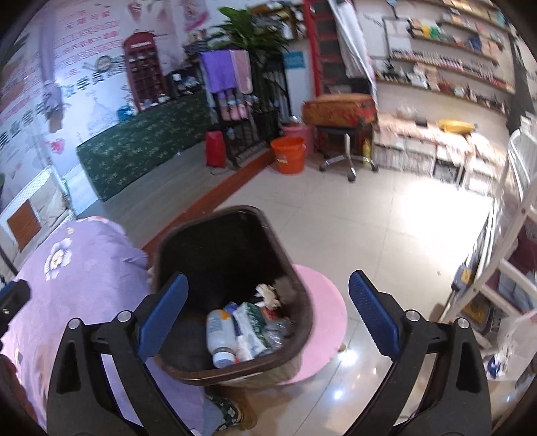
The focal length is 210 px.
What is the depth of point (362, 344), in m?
0.62
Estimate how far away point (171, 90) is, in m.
2.24
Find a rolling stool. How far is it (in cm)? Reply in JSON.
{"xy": [336, 130], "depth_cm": 132.6}
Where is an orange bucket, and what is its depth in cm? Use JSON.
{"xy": [289, 150], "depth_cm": 158.2}
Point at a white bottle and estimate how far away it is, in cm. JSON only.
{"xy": [221, 329], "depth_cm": 36.4}
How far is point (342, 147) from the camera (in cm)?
180.9
